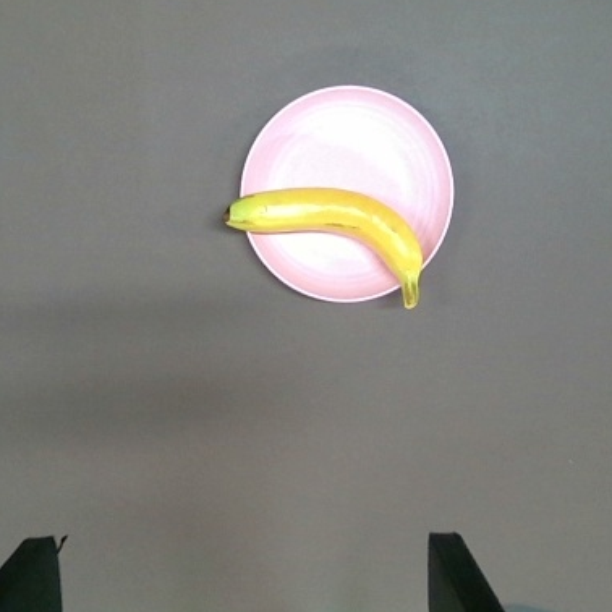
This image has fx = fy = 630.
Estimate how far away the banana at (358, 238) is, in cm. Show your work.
True span: about 16.2 cm
Edges: (259, 193), (421, 267)
Span in pixels = sqrt((421 - 259)^2 + (267 - 193)^2) = 178 px
Distance from the camera = focal length * true span / span in pixels = 630 * 16.2 / 178 = 57.3 cm
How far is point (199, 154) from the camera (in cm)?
59.6
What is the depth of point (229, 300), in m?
0.624
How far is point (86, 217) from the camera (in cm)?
60.6
